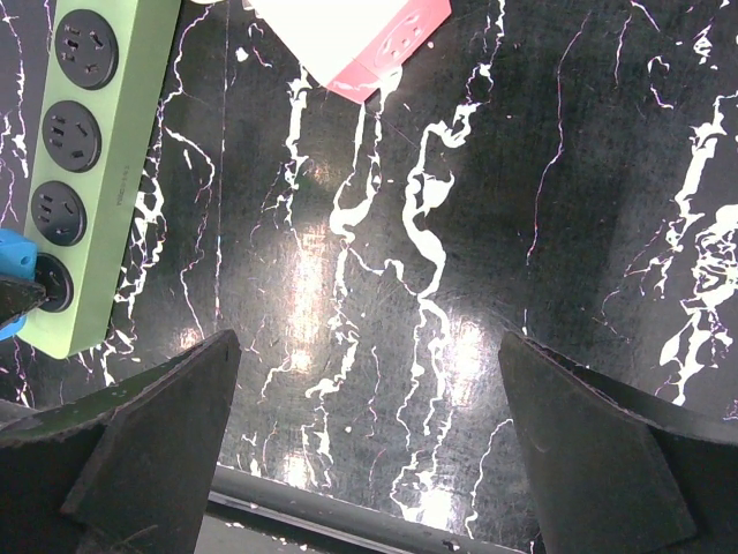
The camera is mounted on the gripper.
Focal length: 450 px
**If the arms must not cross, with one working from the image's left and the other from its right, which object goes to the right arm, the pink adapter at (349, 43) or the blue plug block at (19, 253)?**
The pink adapter.

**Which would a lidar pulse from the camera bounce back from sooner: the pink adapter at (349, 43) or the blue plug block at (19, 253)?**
The pink adapter.

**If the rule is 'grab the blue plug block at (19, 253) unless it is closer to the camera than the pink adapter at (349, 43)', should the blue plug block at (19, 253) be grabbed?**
Yes.

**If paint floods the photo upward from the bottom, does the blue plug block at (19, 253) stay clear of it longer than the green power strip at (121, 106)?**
No.

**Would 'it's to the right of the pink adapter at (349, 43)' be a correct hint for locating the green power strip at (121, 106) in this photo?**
No.

